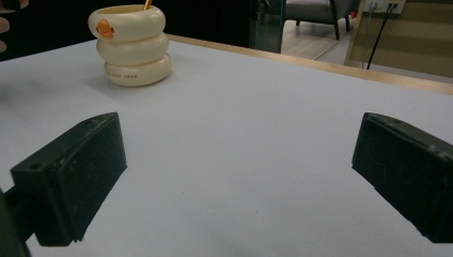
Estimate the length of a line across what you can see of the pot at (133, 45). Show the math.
Real size ≈ 9.9 cm
Opposite edges: (97, 51), (168, 39)
Size in pixels = √((168 − 97)² + (51 − 39)²) = 72 px
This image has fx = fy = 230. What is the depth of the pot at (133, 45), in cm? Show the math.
Depth = focal length × real size / size in pixels = 230 × 9.9 / 72 = 31.6 cm
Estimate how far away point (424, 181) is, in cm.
6.4
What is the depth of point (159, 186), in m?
0.189
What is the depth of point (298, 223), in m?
0.158
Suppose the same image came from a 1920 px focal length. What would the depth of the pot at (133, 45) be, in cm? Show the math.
Depth = focal length × real size / size in pixels = 1920 × 9.9 / 72 = 264.0 cm
